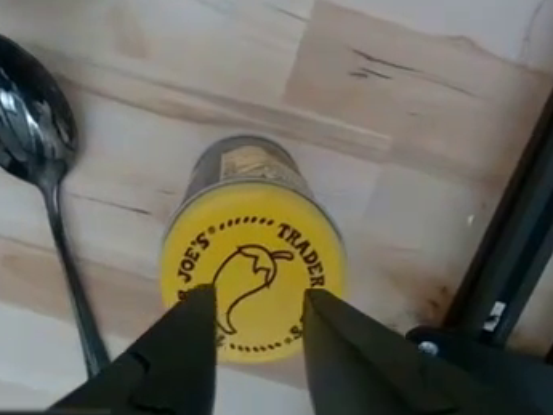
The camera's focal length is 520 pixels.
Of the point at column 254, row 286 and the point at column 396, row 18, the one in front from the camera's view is the point at column 254, row 286.
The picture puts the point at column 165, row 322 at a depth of 8 cm.
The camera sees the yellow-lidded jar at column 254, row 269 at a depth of 13 cm.
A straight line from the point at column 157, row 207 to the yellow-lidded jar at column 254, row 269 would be 11 cm long.
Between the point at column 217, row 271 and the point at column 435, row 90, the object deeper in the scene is the point at column 435, row 90.
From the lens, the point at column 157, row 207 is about 23 cm away.
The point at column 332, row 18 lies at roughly 22 cm from the camera.
